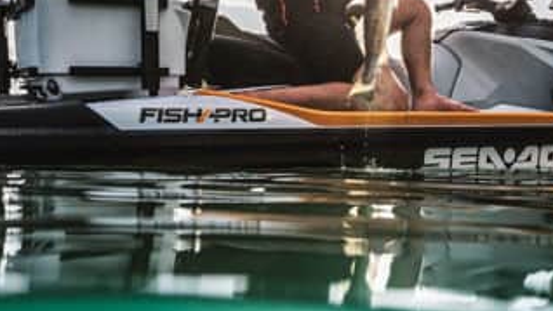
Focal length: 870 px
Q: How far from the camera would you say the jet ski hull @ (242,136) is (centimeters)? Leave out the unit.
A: 367.2
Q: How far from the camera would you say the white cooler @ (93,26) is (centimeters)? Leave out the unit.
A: 377.5
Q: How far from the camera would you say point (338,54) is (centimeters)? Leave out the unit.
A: 405.8
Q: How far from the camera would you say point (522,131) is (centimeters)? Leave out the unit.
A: 406.7
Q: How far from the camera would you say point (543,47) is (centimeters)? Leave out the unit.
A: 460.8
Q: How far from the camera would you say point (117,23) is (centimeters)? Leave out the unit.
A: 380.6
